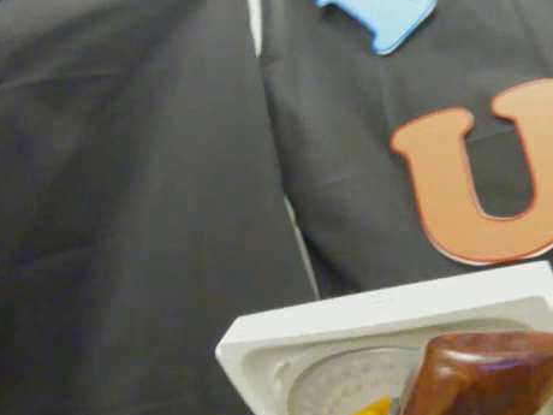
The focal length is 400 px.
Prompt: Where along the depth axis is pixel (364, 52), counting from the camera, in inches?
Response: Estimated at 28.9 in.

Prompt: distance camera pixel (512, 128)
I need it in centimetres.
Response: About 50.7 cm from the camera.

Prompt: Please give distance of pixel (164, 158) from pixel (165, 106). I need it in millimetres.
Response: I'd say 167 mm.

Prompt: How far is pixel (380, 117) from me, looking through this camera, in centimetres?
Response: It's 69.8 cm away.

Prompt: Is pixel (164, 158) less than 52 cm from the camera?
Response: no

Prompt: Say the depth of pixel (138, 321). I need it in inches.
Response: About 28.6 in.

